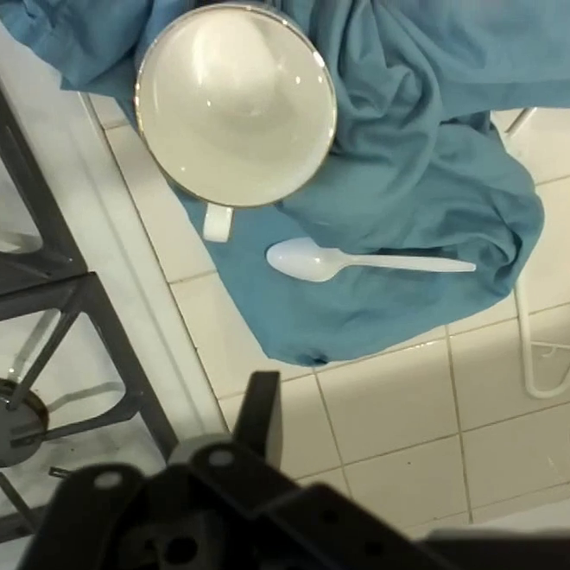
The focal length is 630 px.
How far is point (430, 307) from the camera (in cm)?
43.9
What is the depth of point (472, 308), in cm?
44.7
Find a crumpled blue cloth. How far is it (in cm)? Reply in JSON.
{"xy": [365, 319], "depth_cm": 43.5}
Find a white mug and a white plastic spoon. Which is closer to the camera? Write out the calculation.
White mug: at (236, 103), depth ≈ 31.1 cm
White plastic spoon: at (308, 259), depth ≈ 42.4 cm
Depths: 31.1 < 42.4
Closer to the camera: white mug
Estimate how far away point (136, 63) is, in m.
0.34
